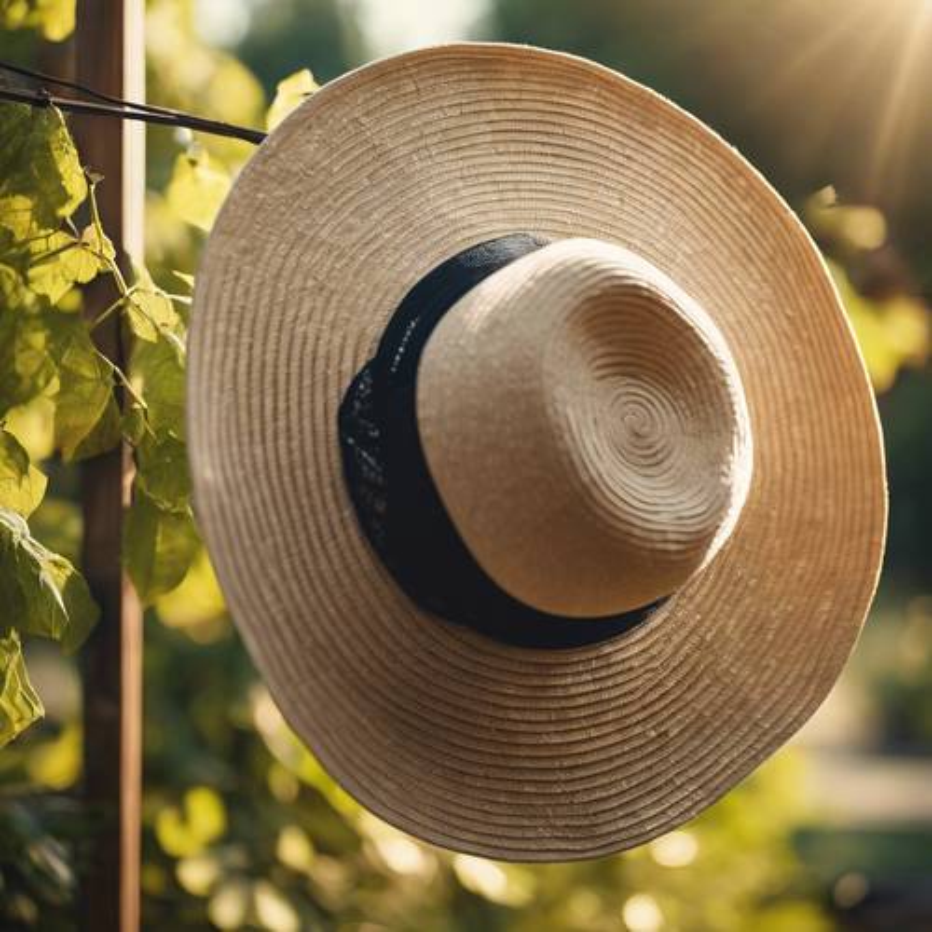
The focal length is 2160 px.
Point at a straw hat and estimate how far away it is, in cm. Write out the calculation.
Location: (530, 448)
Endpoints: (418, 56), (642, 839)
Apparent size = sqrt((642 - 418)**2 + (839 - 56)**2) = 814 px
Real size ~ 42.6 cm
Distance from the camera = focal length * real size / apparent size = 2160 * 42.6 / 814 = 113.0 cm
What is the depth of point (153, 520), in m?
1.216
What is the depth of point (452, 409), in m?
1.057
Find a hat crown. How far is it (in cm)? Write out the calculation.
Location: (586, 429)
Endpoints: (537, 254), (634, 608)
Apparent size = sqrt((634 - 537)**2 + (608 - 254)**2) = 367 px
Real size ~ 18.3 cm
Distance from the camera = focal length * real size / apparent size = 2160 * 18.3 / 367 = 107.7 cm
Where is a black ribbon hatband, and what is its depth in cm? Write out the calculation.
Location: (411, 483)
Endpoints: (399, 304), (474, 629)
Apparent size = sqrt((474 - 399)**2 + (629 - 304)**2) = 334 px
Real size ~ 16.9 cm
Distance from the camera = focal length * real size / apparent size = 2160 * 16.9 / 334 = 109.3 cm
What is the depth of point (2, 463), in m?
1.167
